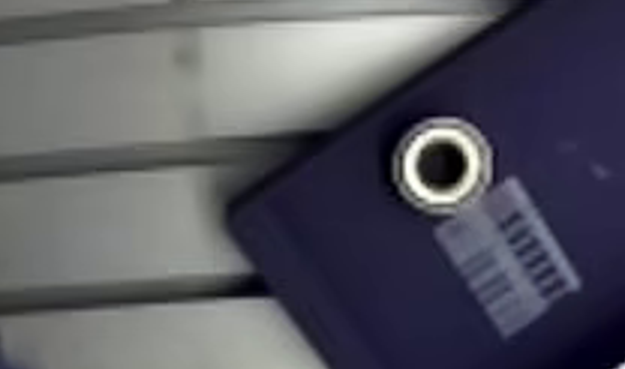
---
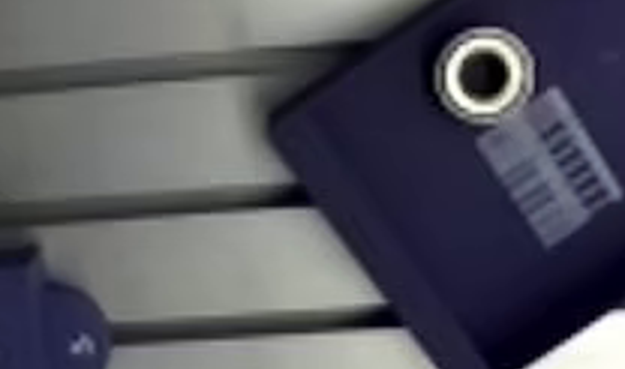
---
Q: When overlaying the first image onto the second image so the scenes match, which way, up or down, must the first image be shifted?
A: up
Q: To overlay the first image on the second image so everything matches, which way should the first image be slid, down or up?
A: up
